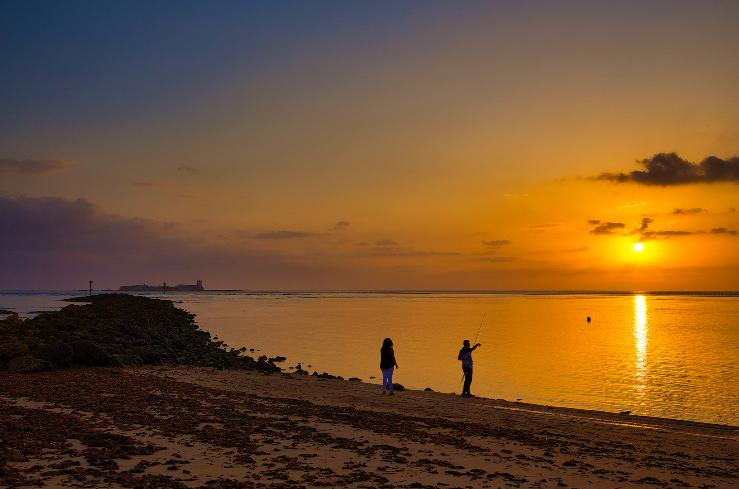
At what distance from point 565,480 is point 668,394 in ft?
38.7

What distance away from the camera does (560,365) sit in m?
21.9

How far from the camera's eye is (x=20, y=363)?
1428 cm

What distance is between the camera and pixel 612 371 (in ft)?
67.2

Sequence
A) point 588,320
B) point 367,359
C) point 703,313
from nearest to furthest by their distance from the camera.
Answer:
point 367,359 < point 588,320 < point 703,313

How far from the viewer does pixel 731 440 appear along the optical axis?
10.5 m

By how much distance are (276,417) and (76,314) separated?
3303cm

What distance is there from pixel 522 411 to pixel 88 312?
3597 cm

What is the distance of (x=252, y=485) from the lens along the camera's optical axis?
6176 mm

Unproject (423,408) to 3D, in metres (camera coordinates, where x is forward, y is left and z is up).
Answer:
(12.80, -1.47, -4.48)

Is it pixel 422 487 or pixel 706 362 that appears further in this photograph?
pixel 706 362

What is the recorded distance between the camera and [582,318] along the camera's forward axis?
173ft

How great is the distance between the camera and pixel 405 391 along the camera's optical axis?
1590 centimetres

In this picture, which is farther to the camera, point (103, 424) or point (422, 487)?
point (103, 424)

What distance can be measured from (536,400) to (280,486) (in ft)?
37.5

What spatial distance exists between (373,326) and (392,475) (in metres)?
34.3

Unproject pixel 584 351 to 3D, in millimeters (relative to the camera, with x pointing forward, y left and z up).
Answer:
(26453, -12183, -6028)

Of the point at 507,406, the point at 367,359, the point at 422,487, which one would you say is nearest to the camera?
the point at 422,487

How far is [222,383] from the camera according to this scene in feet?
51.1

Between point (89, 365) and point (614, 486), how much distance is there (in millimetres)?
16041

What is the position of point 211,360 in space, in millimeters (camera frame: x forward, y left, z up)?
(21078, 7138, -5231)

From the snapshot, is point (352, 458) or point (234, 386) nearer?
point (352, 458)

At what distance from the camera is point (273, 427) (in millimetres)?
9344
